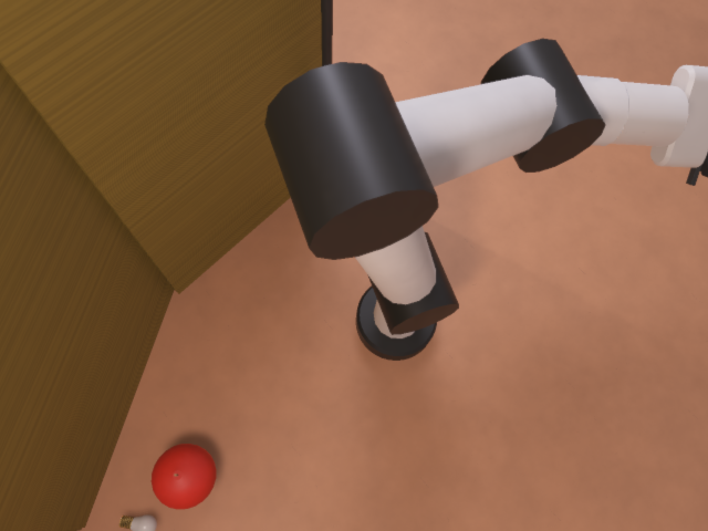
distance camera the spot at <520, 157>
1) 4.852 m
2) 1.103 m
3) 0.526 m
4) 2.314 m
3) 0.526 m
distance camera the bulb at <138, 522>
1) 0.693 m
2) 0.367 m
1) 0.693 m
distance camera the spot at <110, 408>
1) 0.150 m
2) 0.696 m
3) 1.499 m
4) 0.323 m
2) 0.696 m
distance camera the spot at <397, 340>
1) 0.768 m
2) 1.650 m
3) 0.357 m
1) 0.768 m
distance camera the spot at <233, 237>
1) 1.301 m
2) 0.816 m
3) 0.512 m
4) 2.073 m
2) 0.816 m
